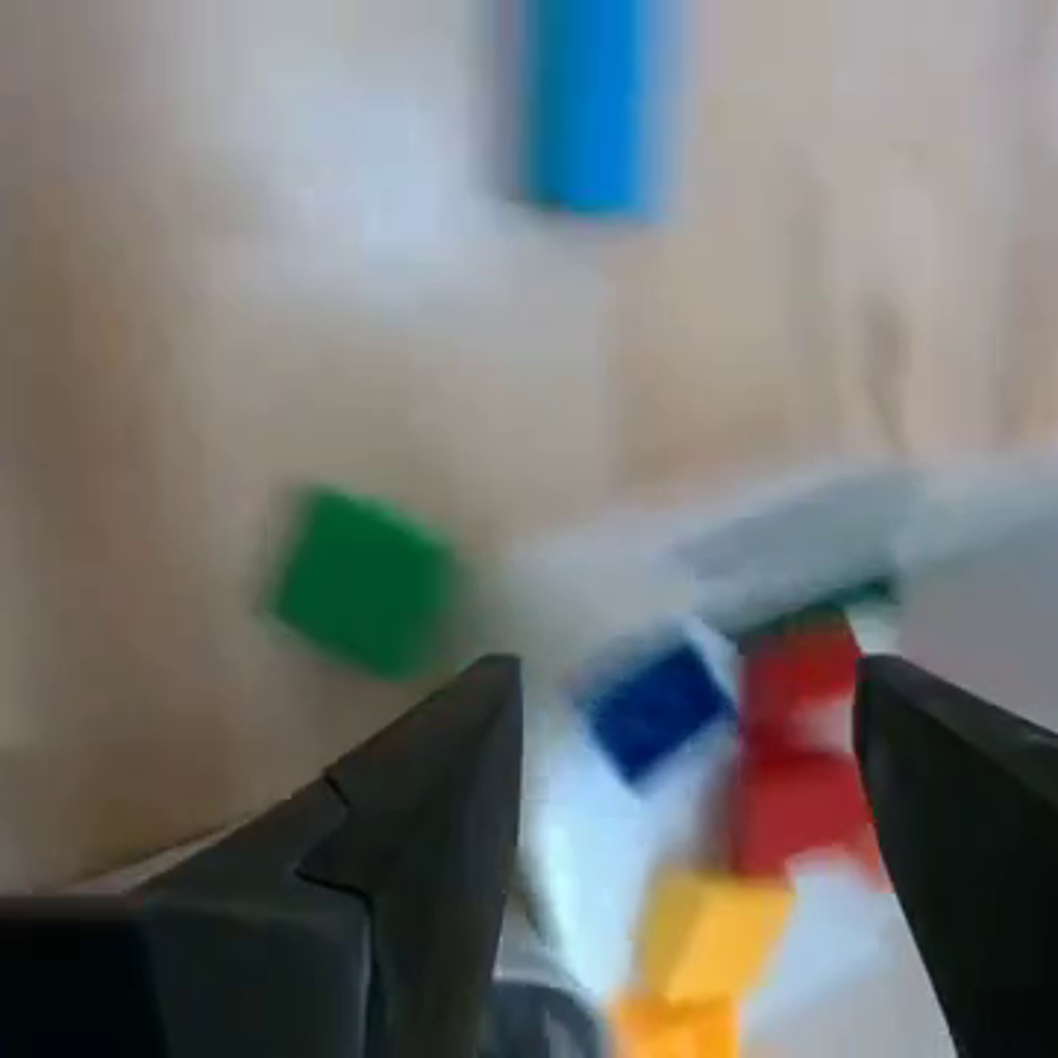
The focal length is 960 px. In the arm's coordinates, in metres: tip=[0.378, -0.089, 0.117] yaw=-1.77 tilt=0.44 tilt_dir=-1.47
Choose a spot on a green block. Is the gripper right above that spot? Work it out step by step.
Green block: pixel (365, 586)
Where the gripper would land: (437, 504)
Offset right in the image ≈ -0.017 m
Offset up in the image ≈ -0.018 m
Image right, in the arm's axes = (cos(yaw), sin(yaw)) = (cos(-1.77), sin(-1.77)) = (-0.198, -0.980)
Image up, in the arm's axes = (-sin(yaw), cos(yaw)) = (0.980, -0.198)
Move = offset right · image right + offset up · image up = -0.017 · (-0.198, -0.980) + (-0.018) · (0.980, -0.198) = (-0.014, 0.020) m
New position = tip + move = (0.378, -0.089) + (-0.014, 0.020) = (0.364, -0.069) m
Length of the move = √((-0.014)² + 0.020²) = 0.024 m
Lined up (within 0.02 m)? 0.024 ≥ 0.02, so no
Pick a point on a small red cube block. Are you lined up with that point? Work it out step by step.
Small red cube block: pixel (803, 809)
Where the gripper would land: (437, 504)
Offset right in the image ≈ 0.090 m
Offset up in the image ≈ -0.088 m
Image right, in the arm's axes = (cos(yaw), sin(yaw)) = (cos(-1.77), sin(-1.77)) = (-0.198, -0.980)
Image up, in the arm's axes = (-sin(yaw), cos(yaw)) = (0.980, -0.198)
Move = offset right · image right + offset up · image up = 0.090 · (-0.198, -0.980) + (-0.088) · (0.980, -0.198) = (-0.104, -0.071) m
New position = tip + move = (0.378, -0.089) + (-0.104, -0.071) = (0.274, -0.160) m
Length of the move = √((-0.104)² + (-0.071)²) = 0.126 m
Lined up (within 0.02 m)? 0.126 ≥ 0.02, so no
